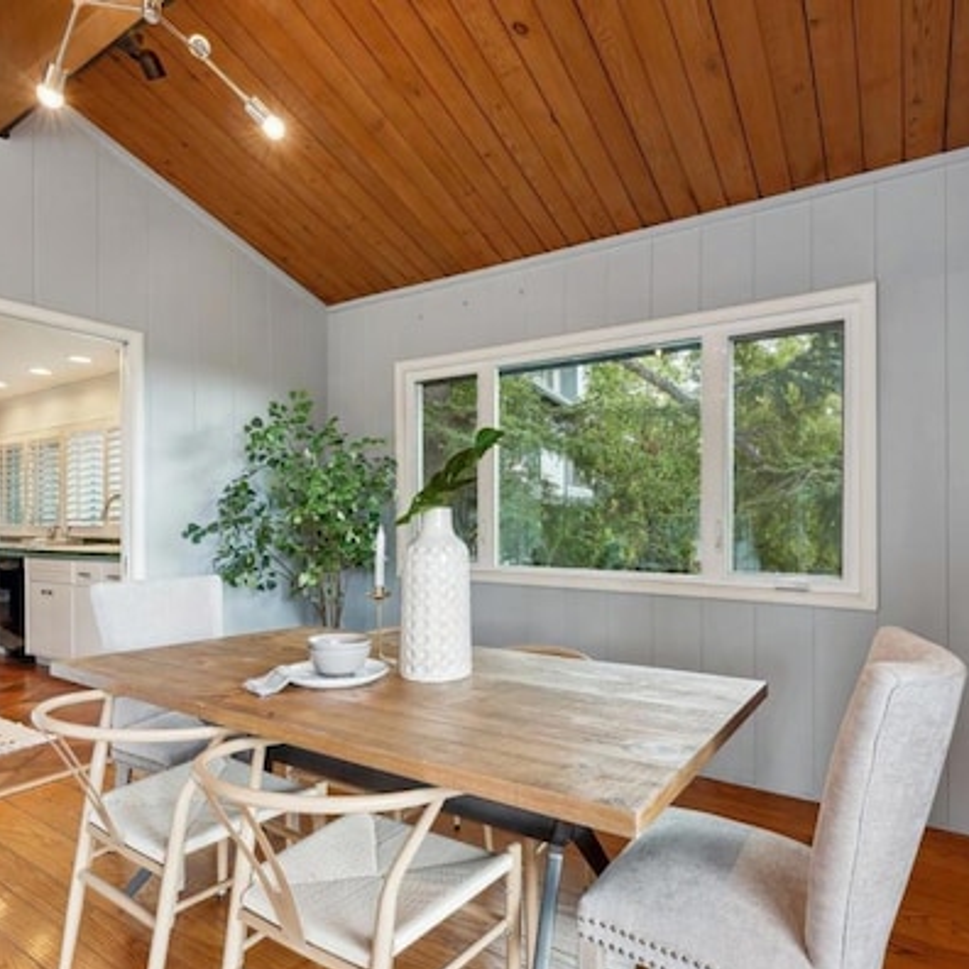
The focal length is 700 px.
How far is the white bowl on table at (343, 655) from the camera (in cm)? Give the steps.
Edges: (309, 653), (370, 653)
True span ≈ 15.0 cm
Apparent span = 370 - 309 = 61 px
Distance = focal length * true span / apparent span = 700 * 15.0 / 61 = 172.1 cm
